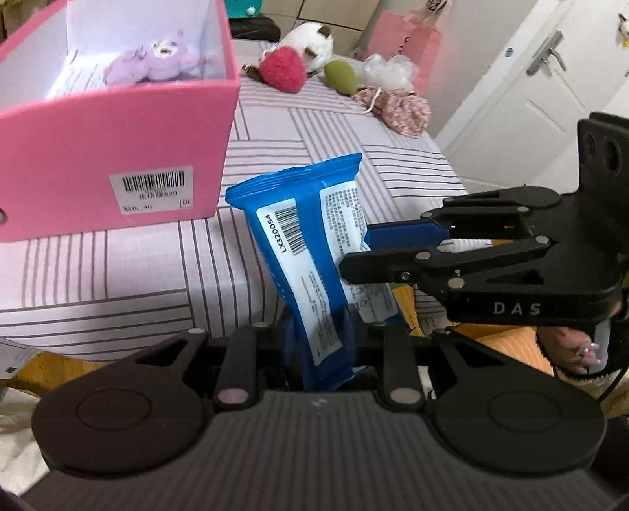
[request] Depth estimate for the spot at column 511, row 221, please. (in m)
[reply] 0.150 m
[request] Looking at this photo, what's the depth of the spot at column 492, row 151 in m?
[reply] 1.065 m
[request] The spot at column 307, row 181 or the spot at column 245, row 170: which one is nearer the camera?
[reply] The spot at column 307, row 181
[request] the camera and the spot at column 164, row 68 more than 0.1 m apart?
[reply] Yes
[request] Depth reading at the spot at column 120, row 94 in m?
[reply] 0.092 m
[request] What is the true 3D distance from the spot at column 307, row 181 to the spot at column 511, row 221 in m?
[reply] 0.125 m
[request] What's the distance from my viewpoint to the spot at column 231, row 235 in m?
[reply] 0.202 m
